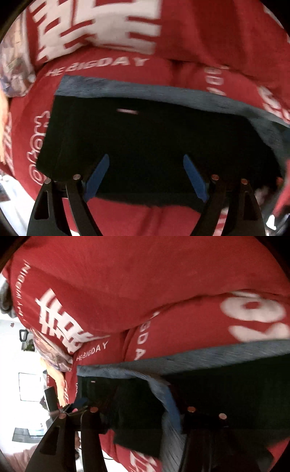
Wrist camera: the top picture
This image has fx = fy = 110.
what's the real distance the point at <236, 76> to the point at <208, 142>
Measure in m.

0.225 m

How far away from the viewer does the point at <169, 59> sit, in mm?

233 mm

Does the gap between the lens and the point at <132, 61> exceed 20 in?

No

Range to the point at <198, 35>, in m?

0.149 m

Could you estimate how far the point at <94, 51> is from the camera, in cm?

22.5 cm

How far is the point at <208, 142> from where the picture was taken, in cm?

13.5 cm

